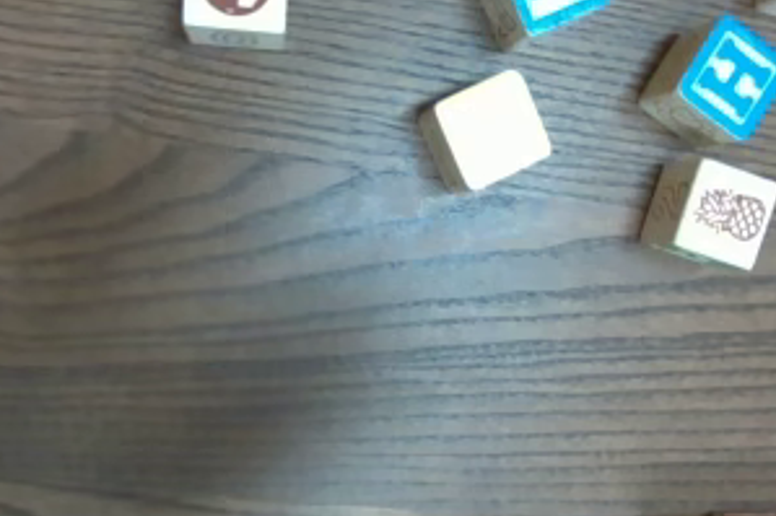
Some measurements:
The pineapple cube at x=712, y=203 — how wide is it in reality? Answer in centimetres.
3.9

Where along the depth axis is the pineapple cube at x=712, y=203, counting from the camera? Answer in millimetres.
279

